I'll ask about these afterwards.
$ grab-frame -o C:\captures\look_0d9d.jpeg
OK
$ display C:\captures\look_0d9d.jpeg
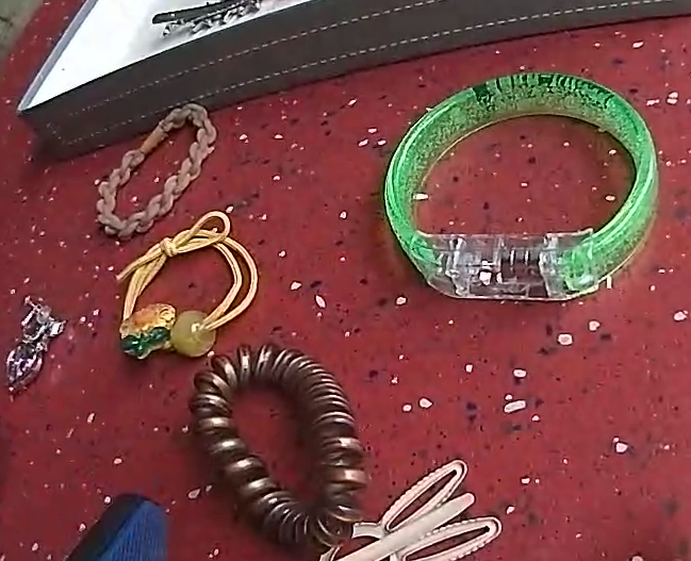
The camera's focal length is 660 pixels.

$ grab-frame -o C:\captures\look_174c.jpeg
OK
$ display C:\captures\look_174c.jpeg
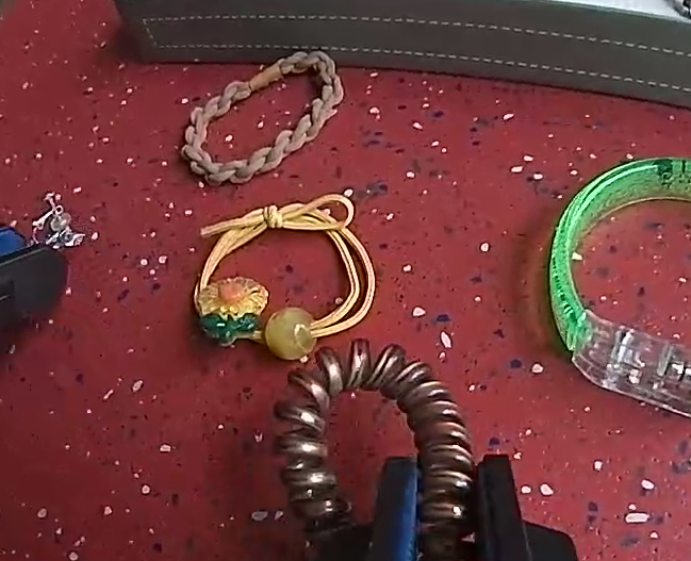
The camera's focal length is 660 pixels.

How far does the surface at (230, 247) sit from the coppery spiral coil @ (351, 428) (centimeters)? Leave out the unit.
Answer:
6.9
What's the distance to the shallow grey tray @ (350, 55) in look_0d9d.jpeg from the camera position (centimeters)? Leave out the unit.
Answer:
23.2
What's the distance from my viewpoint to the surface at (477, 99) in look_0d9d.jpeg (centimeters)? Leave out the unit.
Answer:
19.1
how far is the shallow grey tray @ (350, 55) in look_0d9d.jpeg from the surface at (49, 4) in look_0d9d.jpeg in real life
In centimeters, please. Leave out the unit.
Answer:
39.3
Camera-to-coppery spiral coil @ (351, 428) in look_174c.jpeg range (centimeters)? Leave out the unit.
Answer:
16.0
